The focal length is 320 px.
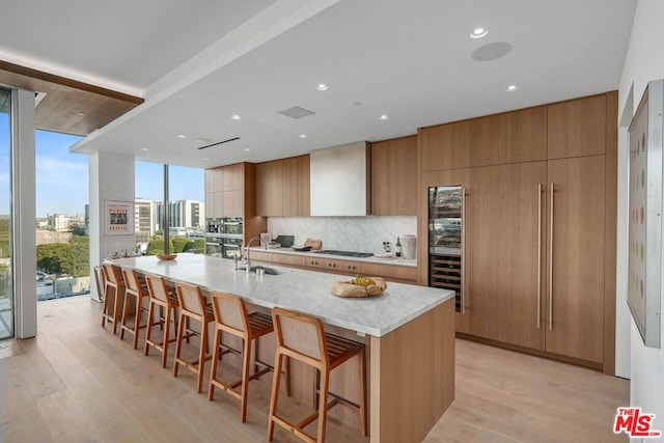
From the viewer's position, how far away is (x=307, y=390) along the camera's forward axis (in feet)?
8.00

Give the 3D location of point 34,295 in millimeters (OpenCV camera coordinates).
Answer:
(-3571, 885, 3896)

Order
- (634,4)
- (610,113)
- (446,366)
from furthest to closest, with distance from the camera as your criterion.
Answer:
(610,113) > (446,366) > (634,4)

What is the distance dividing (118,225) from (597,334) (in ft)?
22.1

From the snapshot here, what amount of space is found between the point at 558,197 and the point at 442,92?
152 cm

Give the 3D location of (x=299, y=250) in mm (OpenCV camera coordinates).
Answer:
(-577, 513, 5723)

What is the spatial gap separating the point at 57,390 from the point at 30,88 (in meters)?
3.20

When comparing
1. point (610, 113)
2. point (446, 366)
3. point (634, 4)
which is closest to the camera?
point (634, 4)

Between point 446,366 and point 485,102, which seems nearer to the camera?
point 446,366

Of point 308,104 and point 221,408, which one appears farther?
point 308,104

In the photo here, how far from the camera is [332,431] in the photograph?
7.01ft

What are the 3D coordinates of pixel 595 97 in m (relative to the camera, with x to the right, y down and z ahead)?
(2.37, -1.12, 2.93)

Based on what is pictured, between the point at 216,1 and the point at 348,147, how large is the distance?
9.71 ft

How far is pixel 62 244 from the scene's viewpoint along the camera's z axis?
5410 millimetres

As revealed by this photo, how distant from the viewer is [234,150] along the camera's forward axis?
213 inches

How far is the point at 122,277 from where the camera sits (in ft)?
13.4

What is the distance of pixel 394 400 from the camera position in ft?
5.81

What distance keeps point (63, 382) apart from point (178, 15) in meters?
3.12

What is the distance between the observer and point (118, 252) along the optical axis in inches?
220

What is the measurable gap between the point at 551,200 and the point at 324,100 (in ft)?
7.82

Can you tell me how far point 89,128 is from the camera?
16.1ft

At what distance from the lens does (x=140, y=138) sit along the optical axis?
4.53 metres
